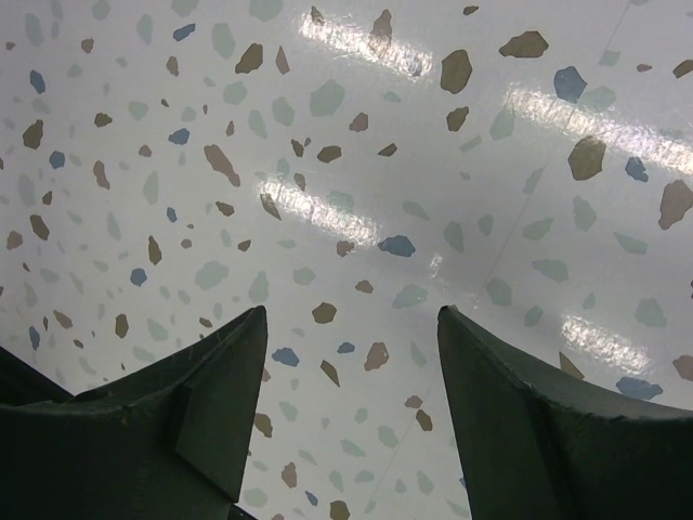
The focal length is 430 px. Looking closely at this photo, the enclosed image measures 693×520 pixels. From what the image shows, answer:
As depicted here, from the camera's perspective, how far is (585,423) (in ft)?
0.178

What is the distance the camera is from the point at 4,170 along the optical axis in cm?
31.5

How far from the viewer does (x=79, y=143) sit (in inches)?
11.19

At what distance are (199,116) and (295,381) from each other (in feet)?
0.560

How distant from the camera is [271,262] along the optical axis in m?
0.255

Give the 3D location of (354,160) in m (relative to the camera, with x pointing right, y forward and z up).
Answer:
(0.000, 0.223, 0.055)

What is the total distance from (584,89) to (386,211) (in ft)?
0.343

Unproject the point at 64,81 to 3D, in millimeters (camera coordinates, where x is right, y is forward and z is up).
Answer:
(-191, 276, 121)

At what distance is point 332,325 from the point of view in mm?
251

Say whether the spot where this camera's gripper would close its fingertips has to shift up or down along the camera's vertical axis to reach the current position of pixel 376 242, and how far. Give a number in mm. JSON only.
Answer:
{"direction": "up", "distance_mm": 31}

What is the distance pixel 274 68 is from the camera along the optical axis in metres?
0.226

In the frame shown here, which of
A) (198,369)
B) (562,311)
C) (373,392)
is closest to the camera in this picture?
(198,369)

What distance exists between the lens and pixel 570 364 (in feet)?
0.692

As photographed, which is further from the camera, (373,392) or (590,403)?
(373,392)

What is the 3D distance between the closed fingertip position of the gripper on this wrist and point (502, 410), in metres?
0.073

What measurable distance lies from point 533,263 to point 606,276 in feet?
0.107

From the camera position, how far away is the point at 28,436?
1.78 inches

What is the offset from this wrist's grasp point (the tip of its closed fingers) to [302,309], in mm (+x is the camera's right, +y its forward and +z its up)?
(-30, 106, -8)

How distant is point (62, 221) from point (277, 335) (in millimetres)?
186

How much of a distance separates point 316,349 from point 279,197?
0.093 meters

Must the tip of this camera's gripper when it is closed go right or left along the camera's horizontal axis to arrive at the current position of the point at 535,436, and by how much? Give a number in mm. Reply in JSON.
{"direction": "right", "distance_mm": 31}

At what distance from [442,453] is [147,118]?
26.9 cm

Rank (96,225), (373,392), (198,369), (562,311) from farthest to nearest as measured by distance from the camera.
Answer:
(96,225) → (373,392) → (562,311) → (198,369)

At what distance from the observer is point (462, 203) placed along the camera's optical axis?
21.0cm

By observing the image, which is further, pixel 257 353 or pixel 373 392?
pixel 373 392

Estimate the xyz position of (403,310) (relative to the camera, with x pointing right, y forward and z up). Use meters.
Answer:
(0.026, 0.234, -0.024)

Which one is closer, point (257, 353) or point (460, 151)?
point (257, 353)
